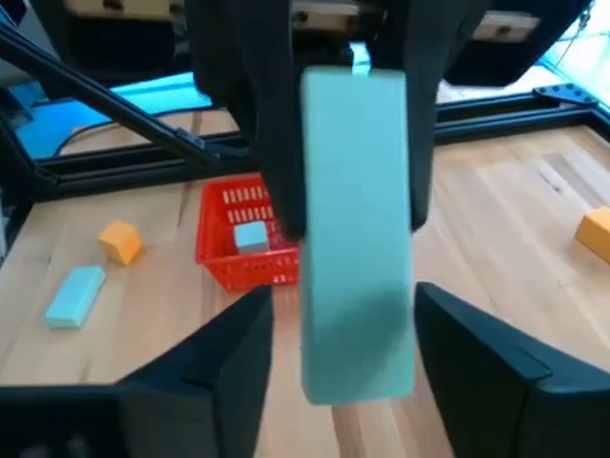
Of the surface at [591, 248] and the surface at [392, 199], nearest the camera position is the surface at [392, 199].
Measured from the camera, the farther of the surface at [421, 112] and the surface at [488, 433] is the surface at [421, 112].
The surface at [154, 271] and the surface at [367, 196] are 35.0 centimetres apart.
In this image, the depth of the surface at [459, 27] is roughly 12.8 centimetres.
